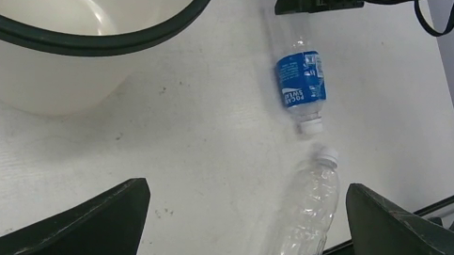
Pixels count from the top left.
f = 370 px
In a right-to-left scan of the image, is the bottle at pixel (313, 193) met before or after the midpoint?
Before.

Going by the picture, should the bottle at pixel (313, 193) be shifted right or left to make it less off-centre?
Left.

